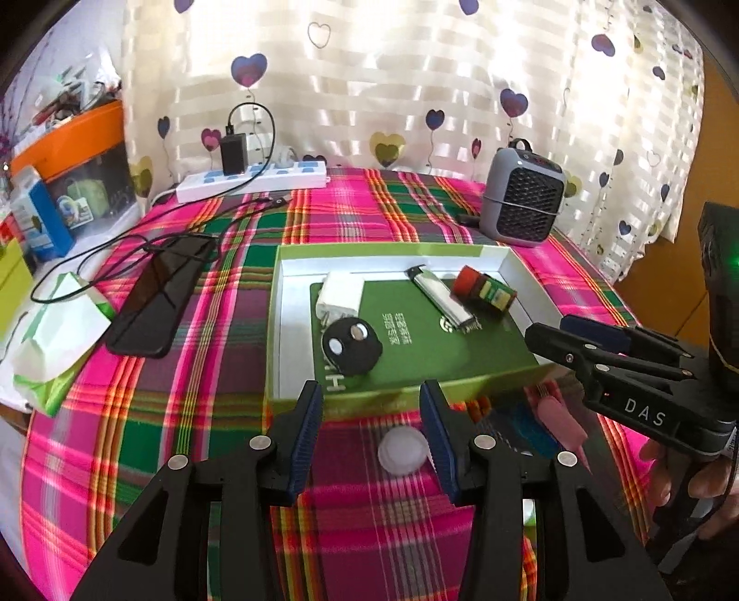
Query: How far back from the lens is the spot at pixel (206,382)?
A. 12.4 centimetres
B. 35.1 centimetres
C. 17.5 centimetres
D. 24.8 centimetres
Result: C
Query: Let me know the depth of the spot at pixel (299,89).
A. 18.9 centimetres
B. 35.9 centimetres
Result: B
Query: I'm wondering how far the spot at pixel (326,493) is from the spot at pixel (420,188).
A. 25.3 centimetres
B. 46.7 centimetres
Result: B
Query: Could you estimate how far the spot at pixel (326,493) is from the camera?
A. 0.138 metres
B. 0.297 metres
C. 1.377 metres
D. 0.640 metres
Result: A
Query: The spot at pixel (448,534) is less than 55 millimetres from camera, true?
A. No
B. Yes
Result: A
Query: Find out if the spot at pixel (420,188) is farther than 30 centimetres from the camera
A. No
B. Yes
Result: B
